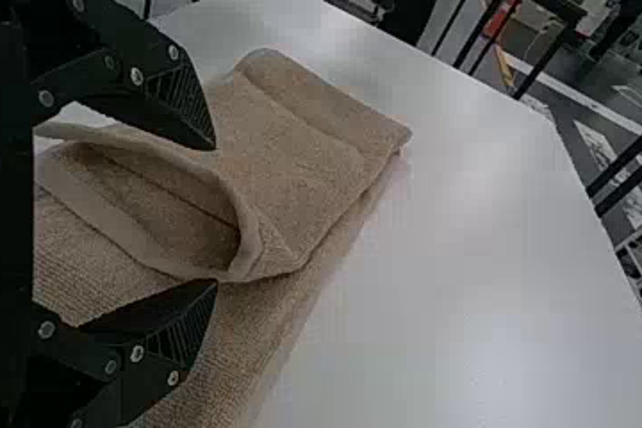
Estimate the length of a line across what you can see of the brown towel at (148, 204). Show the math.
True span ≈ 18.8 cm
Edge pixels: (51, 149), (314, 299)
Apparent span = √((314 − 51)² + (299 − 149)²) = 303 px
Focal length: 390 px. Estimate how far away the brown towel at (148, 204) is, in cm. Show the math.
Depth = focal length × true span / apparent span = 390 × 18.8 / 303 = 24.2 cm
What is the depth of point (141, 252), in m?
0.209
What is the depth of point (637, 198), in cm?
300.8
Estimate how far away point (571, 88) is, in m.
4.810
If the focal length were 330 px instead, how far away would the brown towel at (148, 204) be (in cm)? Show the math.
Depth = focal length × true span / apparent span = 330 × 18.8 / 303 = 20.5 cm
